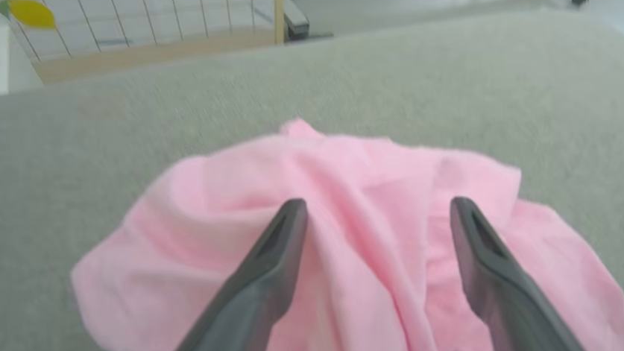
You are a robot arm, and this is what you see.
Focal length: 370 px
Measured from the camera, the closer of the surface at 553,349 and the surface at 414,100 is the surface at 553,349.
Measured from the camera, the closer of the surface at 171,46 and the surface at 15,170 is the surface at 15,170.
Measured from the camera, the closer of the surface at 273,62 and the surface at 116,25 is the surface at 273,62.
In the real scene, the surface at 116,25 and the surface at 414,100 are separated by 63.8 cm, point to point.
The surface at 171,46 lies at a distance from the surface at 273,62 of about 56.0 cm.
